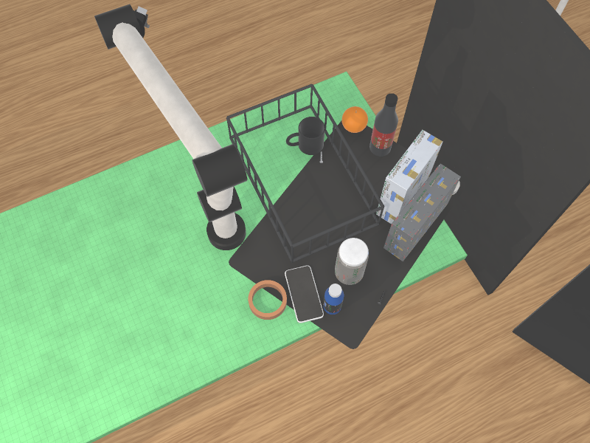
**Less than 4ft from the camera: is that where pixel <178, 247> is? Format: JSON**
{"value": false}

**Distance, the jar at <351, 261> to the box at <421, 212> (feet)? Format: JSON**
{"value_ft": 0.7}

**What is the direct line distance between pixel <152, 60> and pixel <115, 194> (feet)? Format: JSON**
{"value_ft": 1.6}

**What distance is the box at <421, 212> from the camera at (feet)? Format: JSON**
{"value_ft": 5.0}

